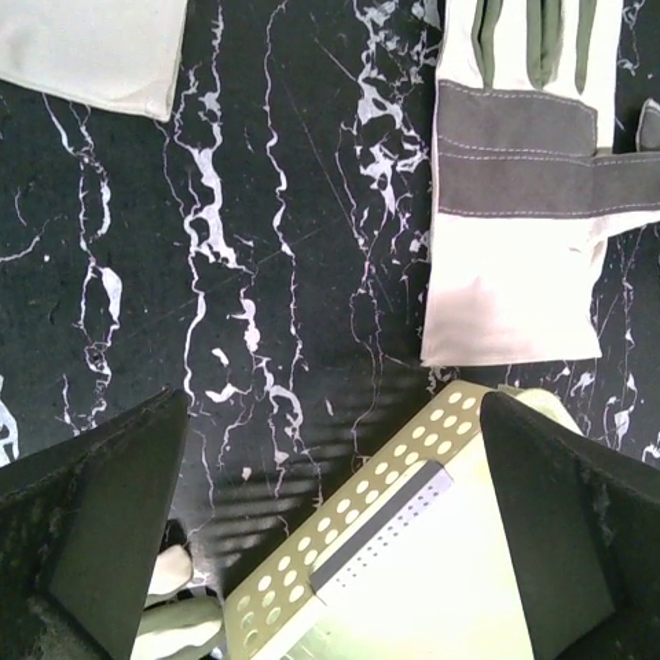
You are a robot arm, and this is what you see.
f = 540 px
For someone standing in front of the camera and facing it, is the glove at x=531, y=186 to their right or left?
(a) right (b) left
b
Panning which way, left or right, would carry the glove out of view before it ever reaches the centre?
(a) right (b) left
b
